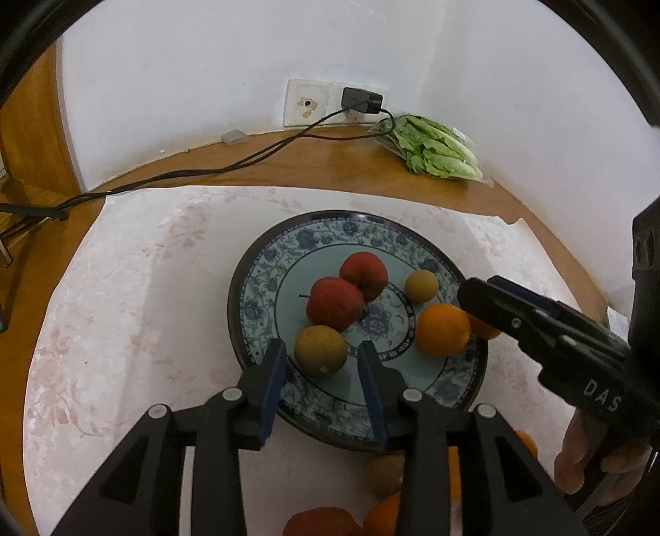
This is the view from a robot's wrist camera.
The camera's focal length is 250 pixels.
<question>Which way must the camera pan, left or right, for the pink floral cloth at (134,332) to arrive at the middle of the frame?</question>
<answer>left</answer>
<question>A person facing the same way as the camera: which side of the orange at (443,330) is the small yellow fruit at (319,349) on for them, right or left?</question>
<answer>left</answer>
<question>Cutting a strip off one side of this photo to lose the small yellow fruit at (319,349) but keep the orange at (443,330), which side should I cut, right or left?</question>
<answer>left</answer>
